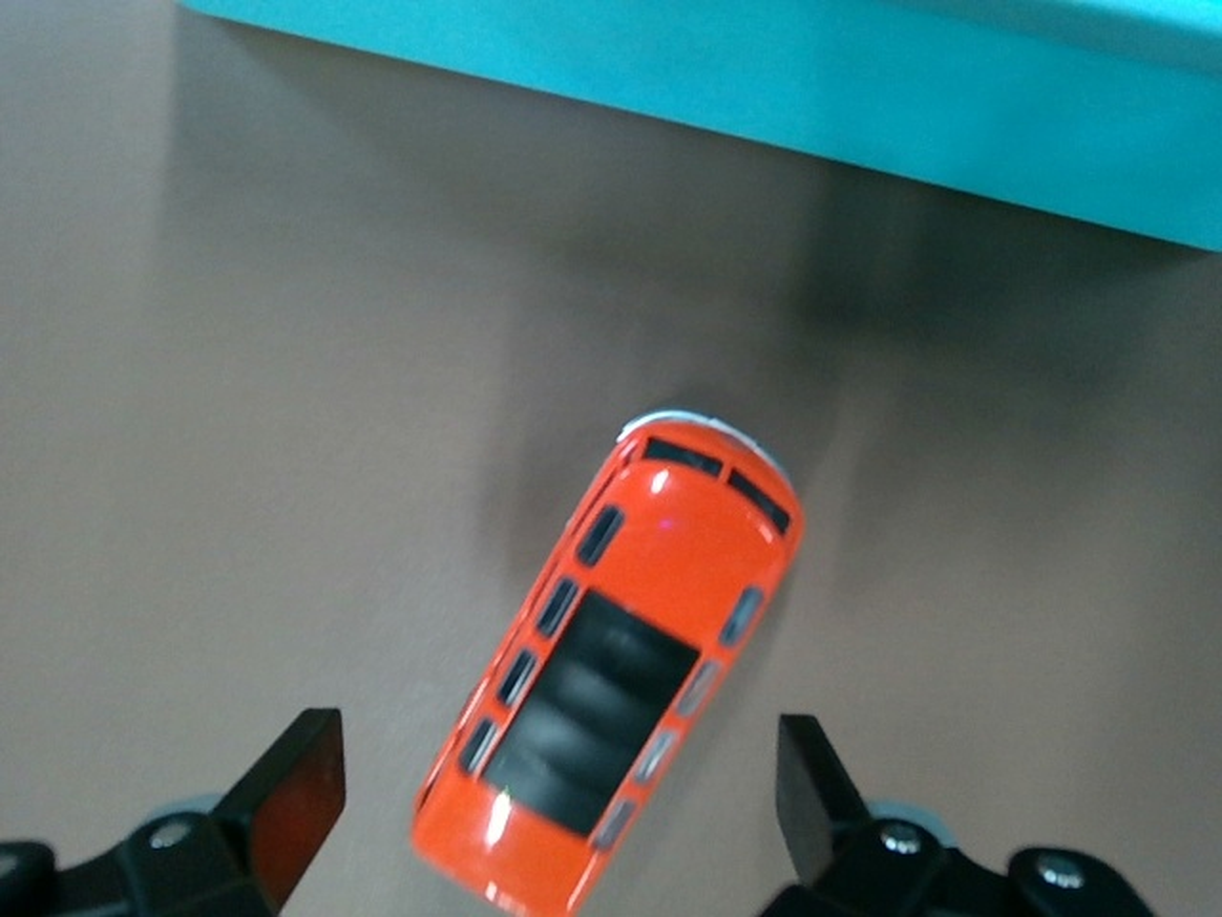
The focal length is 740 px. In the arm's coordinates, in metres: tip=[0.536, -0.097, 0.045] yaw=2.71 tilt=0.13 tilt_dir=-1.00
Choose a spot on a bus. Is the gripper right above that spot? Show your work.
Bus: pixel (611, 660)
Spot straight below the gripper: (566, 730)
Gap right in the image ≈ 0.010 m
Gap up in the image ≈ 0.018 m
Image right, in the arm's axes = (cos(yaw), sin(yaw)) = (cos(2.71), sin(2.71)) = (-0.908, 0.418)
Image up, in the arm's axes = (-sin(yaw), cos(yaw)) = (-0.418, -0.908)
Move = gap right · image right + gap up · image up = 0.010 · (-0.908, 0.418) + 0.018 · (-0.418, -0.908) = (-0.017, -0.012) m
Target = tip + move = (0.536, -0.097) + (-0.017, -0.012) = (0.519, -0.109) m
Length of the move = √((-0.017)² + (-0.012)²) = 0.021 m
Lined up (within 0.02 m)? 0.021 ≥ 0.02, so no
